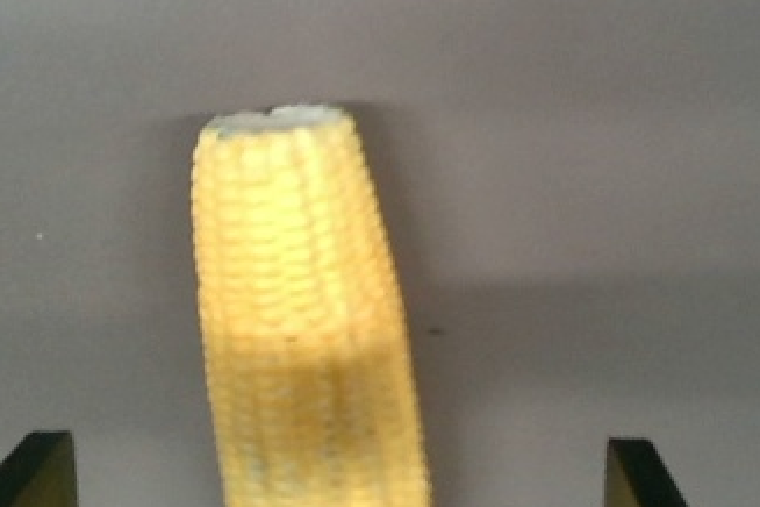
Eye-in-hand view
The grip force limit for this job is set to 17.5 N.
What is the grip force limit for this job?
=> The grip force limit is 17.5 N.
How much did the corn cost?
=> Can't tell from the photo.
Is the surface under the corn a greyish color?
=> Yes, the surface under the corn is greyish.
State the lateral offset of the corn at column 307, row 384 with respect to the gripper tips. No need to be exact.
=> 1 cm left
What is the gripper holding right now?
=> Nothing.
